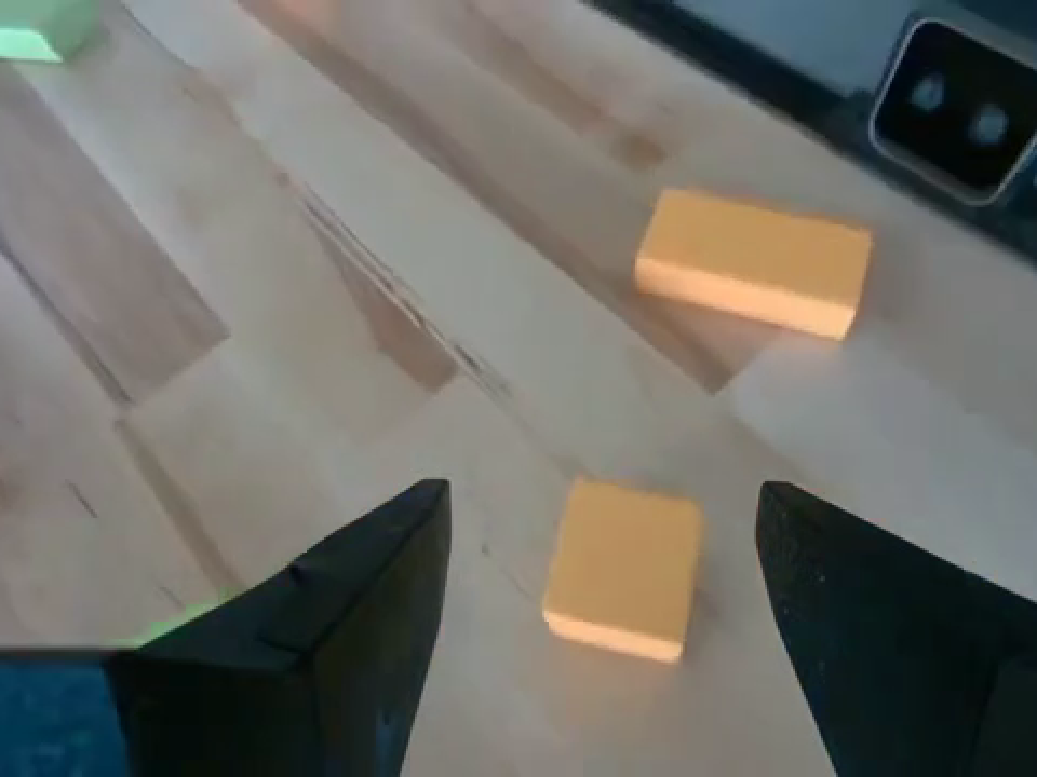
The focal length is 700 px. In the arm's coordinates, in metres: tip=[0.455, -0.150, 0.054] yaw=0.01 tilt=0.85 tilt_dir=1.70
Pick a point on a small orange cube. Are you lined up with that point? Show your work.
Small orange cube: at (623, 566)
Where the gripper would land, going straight down: (630, 578)
Gap right in the image ~ -0.001 m
Gap up in the image ~ 0.002 m
Image right, in the arm's axes = (cos(yaw), sin(yaw)) = (cos(0.01), sin(0.01)) = (1.000, 0.010)
Image up, in the arm's axes = (-sin(yaw), cos(yaw)) = (-0.010, 1.000)
Move = gap right * image right + gap up * image up = -0.001 * (1.000, 0.010) + 0.002 * (-0.010, 1.000) = (-0.001, 0.002) m
Goal = tip + move = (0.455, -0.150) + (-0.001, 0.002) = (0.454, -0.148) m
Length of the move = sqrt((-0.001)**2 + 0.002**2) = 0.002 m
Lined up (within 0.02 m)? 0.002 < 0.02, so yes
